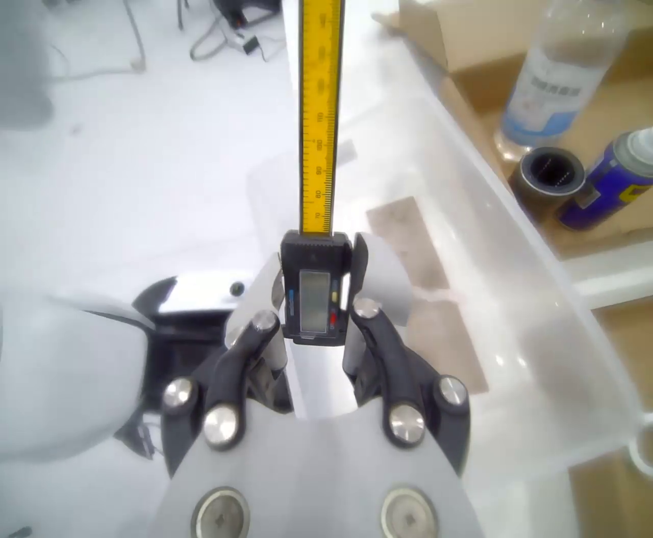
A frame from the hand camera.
[request] How do the digital caliper near (315, 286) and the point at (481, 300) compare, which is closer to the camera?
[reply] the digital caliper near (315, 286)
[request] The point at (314, 210) — depth (centimeters)?
[reply] 10.8 centimeters
[request] Compared with the point at (497, 245), is the point at (95, 407) closer to the camera? Answer yes or no.
[reply] no
[request] Pick the nearer of the point at (503, 489) and the point at (177, 262).
[reply] the point at (503, 489)
[request] what is distance of the point at (508, 316) to the camera
Answer in centimeters.
[reply] 22.6 centimeters
